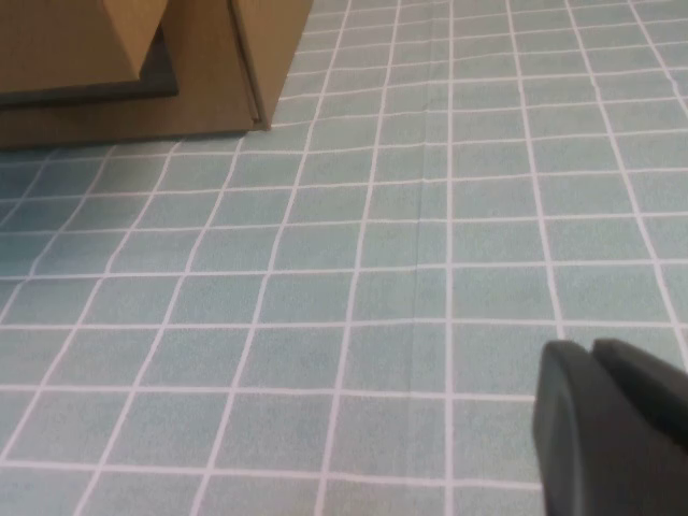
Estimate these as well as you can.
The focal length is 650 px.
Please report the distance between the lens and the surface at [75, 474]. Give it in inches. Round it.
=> The image puts the surface at [75, 474] at a depth of 11 in.
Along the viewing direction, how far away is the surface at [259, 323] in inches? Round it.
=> The camera is separated from the surface at [259, 323] by 13 in.
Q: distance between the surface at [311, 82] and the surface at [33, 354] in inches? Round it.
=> The distance of the surface at [311, 82] from the surface at [33, 354] is about 12 in.
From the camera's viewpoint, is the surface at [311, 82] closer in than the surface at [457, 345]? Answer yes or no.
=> no
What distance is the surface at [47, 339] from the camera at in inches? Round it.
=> Seen from the camera, the surface at [47, 339] lies at a depth of 13 in.
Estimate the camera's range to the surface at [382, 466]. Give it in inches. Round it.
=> From the lens, the surface at [382, 466] is about 10 in away.
